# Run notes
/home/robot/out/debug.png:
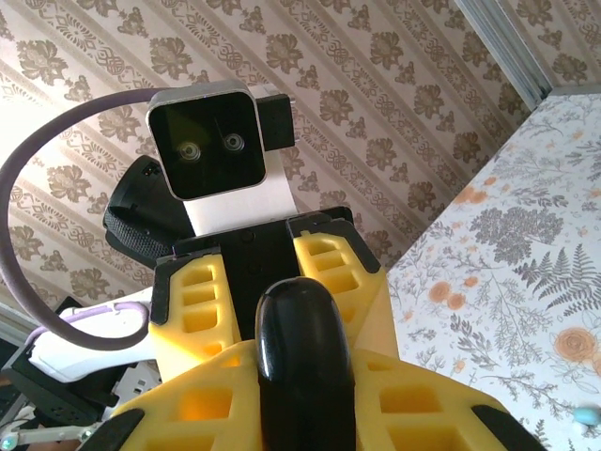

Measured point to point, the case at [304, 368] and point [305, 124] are 66.7 cm apart.
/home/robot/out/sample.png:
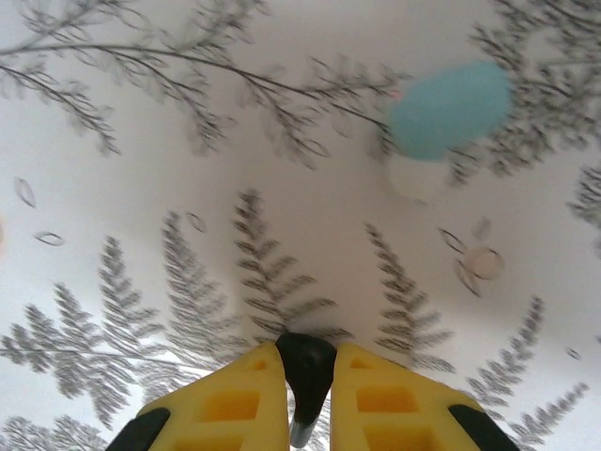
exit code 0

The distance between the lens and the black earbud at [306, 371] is 8.9 cm.
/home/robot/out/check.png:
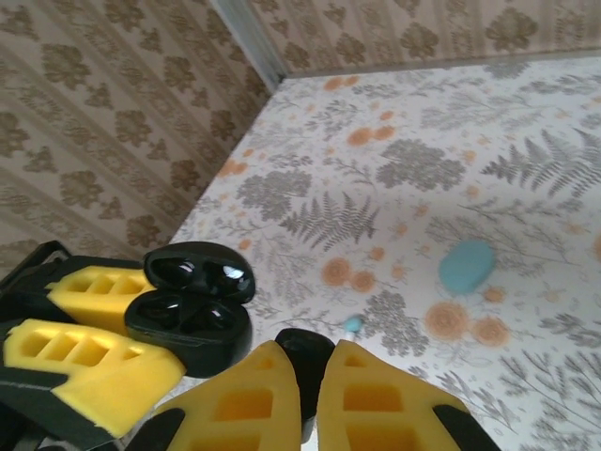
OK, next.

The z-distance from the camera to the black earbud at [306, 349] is 8.7 cm.
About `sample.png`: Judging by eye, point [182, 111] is 8.0 cm from the camera.
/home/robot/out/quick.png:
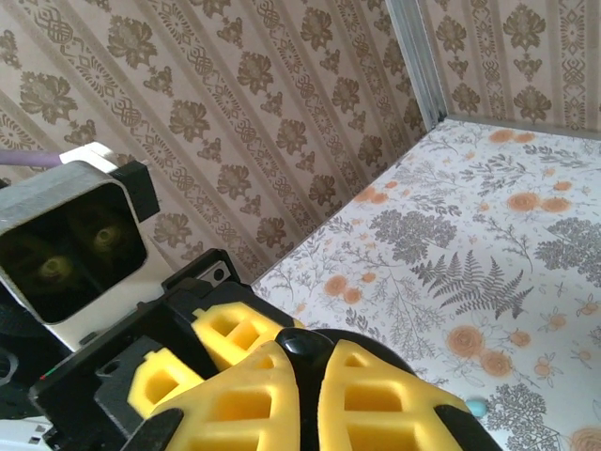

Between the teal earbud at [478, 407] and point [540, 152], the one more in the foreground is the teal earbud at [478, 407].
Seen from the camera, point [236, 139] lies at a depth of 66.1 cm.
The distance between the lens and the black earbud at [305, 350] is 8.4 cm.
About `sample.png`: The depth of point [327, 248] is 8.6 cm.
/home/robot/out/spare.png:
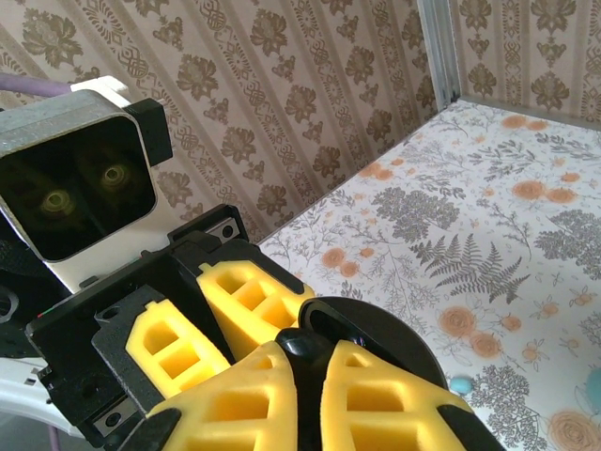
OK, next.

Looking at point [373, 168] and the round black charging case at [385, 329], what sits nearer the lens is the round black charging case at [385, 329].
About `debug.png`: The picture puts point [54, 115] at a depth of 60.4 cm.
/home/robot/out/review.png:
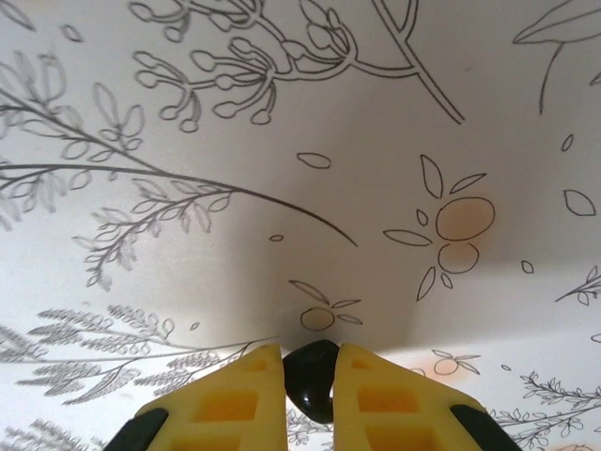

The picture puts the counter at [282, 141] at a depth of 7.1 cm.
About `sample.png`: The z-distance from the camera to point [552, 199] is 7.9 cm.
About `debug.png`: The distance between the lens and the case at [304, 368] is 7.3 cm.
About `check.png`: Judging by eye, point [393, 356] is 38.0 cm from the camera.
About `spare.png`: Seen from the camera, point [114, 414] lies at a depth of 15.1 cm.
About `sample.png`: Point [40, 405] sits 10.9 cm from the camera.
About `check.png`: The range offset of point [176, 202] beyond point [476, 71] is 21.4 cm.
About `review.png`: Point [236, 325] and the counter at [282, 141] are 4.9 cm apart.
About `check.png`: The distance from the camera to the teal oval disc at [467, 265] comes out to 37.1 cm.
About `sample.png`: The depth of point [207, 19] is 7.4 cm.
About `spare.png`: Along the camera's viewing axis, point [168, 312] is 12.0 cm out.
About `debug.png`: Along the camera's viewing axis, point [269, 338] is 7.8 cm out.
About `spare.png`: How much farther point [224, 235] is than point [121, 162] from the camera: 5.7 cm.
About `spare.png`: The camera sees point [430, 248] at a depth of 52.9 cm.
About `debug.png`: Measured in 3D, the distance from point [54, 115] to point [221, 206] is 60.0 cm.
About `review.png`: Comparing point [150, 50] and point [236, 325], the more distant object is point [236, 325].
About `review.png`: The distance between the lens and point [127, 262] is 8.5 cm.
